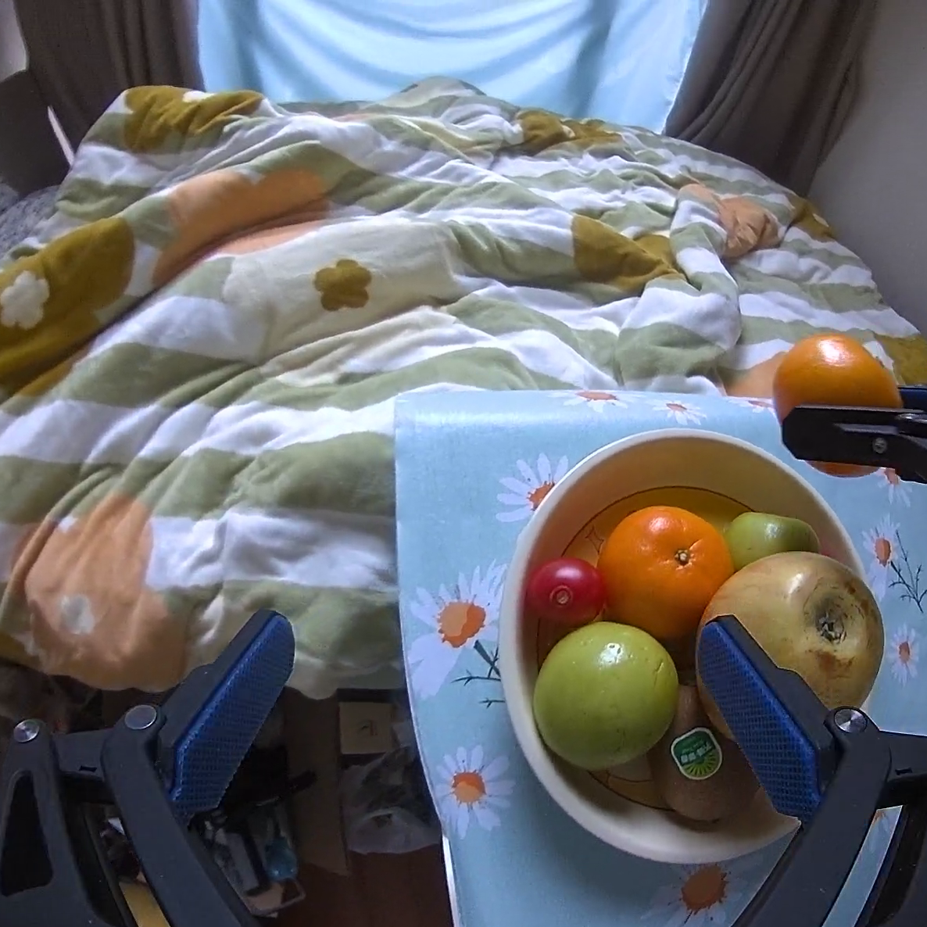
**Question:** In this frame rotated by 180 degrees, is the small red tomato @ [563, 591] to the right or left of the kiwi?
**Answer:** right

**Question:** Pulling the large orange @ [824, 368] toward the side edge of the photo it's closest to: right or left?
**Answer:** right

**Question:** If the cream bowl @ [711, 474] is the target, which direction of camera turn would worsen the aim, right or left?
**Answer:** left

